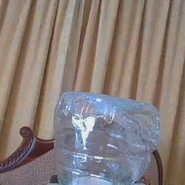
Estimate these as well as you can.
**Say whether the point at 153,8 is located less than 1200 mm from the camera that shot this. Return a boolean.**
False

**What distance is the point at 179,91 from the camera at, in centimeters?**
The depth is 234.0 cm.

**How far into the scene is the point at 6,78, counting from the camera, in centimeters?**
I'd estimate 217.7 cm.

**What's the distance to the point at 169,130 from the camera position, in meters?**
I'd say 2.293 m.

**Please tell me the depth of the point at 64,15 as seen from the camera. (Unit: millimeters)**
It's roughly 2275 mm from the lens.

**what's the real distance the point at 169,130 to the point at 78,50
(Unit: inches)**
About 36.0 in, straight-line.

